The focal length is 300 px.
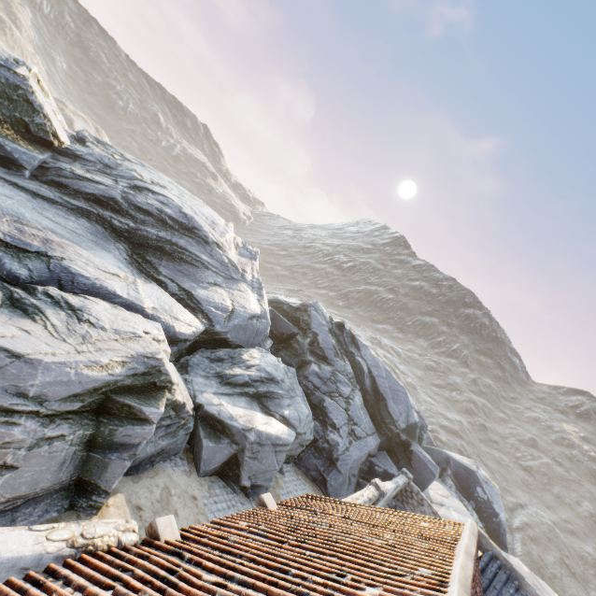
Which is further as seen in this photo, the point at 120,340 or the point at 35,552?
the point at 120,340

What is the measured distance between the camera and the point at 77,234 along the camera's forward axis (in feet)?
39.4

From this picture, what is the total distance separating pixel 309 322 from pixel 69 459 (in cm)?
1678

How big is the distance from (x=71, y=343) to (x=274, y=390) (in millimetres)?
9347

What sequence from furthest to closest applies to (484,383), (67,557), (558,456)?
(484,383)
(558,456)
(67,557)

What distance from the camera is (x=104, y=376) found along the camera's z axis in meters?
6.92

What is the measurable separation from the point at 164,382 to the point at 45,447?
3.08 m

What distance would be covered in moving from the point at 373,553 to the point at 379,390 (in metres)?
17.7

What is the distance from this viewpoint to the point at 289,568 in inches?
159

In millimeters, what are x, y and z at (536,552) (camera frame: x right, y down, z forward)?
(26429, 28217, 33059)

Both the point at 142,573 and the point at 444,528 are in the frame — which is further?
the point at 444,528

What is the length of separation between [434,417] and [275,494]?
138 feet

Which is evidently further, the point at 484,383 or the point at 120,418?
the point at 484,383

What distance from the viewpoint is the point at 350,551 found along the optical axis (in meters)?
4.88

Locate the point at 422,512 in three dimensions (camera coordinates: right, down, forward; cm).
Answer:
(702, 1208, 1680)

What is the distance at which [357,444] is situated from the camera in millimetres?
17162

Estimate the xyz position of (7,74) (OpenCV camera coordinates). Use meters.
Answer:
(-12.10, -9.32, 12.48)

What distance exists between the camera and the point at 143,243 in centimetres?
1480

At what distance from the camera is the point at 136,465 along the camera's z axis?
355 inches

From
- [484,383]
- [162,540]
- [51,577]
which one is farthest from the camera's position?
[484,383]

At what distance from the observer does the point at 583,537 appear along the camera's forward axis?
42082 millimetres

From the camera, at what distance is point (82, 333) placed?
7.59 meters

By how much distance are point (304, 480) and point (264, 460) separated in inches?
194
